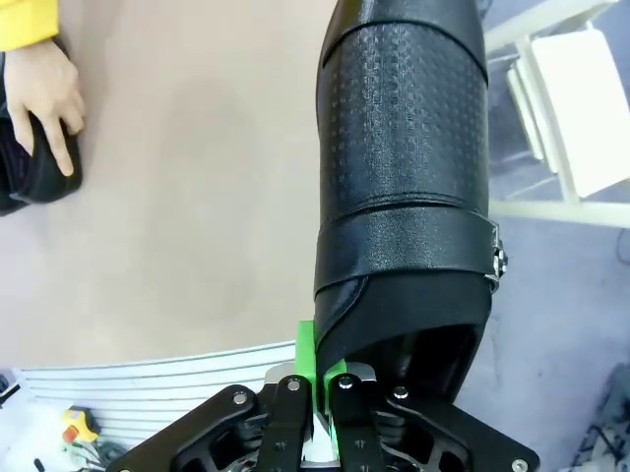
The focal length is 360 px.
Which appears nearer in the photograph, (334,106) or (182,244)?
(334,106)

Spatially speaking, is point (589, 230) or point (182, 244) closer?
point (182, 244)

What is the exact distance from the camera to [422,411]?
91 mm

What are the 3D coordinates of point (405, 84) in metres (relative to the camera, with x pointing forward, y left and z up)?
(0.107, -0.030, 0.052)

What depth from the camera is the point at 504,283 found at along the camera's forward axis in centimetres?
128.8

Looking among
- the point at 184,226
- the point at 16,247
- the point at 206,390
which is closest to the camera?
the point at 184,226

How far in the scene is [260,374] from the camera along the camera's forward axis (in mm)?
604

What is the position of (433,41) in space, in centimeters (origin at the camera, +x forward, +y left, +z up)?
(10.8, -4.2, 7.1)

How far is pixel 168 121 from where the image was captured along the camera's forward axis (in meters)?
0.371

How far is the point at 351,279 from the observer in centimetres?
10.6

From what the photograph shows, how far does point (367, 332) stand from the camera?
0.103 m

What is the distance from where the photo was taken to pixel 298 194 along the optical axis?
1.241ft

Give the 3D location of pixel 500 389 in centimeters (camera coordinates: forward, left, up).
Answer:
(141.8, -86.7, -69.0)

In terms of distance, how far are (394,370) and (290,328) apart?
0.294 metres

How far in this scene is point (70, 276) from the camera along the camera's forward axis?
443mm

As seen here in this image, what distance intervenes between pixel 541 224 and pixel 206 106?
132.3cm

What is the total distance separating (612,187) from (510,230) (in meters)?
0.735

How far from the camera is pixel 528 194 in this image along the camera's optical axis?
3.786 ft

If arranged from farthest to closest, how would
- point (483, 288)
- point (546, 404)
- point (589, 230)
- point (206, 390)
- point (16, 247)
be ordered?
1. point (546, 404)
2. point (589, 230)
3. point (206, 390)
4. point (16, 247)
5. point (483, 288)

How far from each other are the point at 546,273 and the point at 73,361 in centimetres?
157.1

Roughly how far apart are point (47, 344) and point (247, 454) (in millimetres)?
610

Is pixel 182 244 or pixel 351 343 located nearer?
pixel 351 343

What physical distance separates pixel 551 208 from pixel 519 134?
0.612 m
